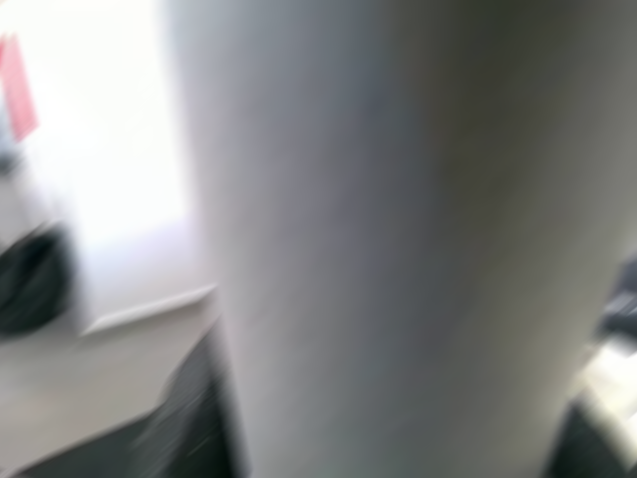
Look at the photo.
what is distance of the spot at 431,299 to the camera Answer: Looks like 50 millimetres.
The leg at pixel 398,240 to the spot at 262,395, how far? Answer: I get 34 millimetres.
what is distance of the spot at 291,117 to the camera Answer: 45 millimetres, roughly.
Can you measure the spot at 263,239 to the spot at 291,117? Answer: That's roughly 16 millimetres.
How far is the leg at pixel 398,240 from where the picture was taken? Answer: Around 47 millimetres.
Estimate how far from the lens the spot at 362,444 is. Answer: 60 millimetres from the camera.
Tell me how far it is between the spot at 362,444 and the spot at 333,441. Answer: Straight line: 4 millimetres.
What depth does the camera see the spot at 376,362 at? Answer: Maybe 54 millimetres.
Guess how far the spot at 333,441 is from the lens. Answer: About 61 millimetres.
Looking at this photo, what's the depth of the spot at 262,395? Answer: Its depth is about 63 millimetres.
